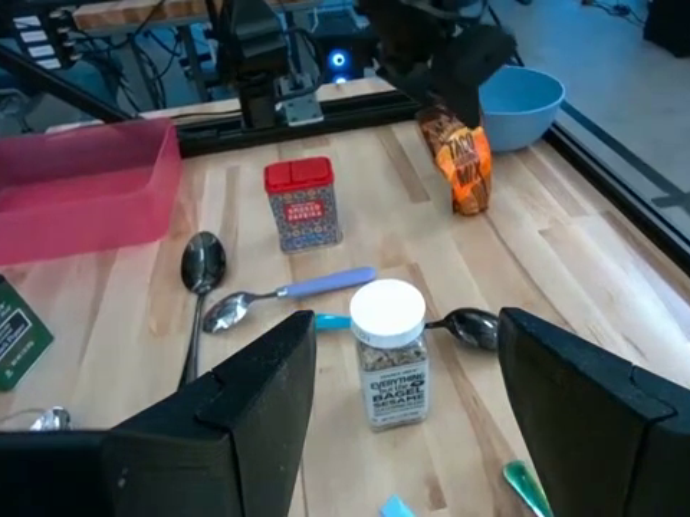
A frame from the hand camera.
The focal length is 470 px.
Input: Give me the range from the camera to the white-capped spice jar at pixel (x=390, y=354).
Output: About 27.5 centimeters.
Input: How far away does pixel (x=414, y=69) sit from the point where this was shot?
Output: About 43.8 centimeters.
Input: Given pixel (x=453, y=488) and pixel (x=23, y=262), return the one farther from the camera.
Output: Pixel (x=23, y=262).
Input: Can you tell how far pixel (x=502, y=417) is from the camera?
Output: About 32.8 centimeters.
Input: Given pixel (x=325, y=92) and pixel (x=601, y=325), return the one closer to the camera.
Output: Pixel (x=601, y=325).
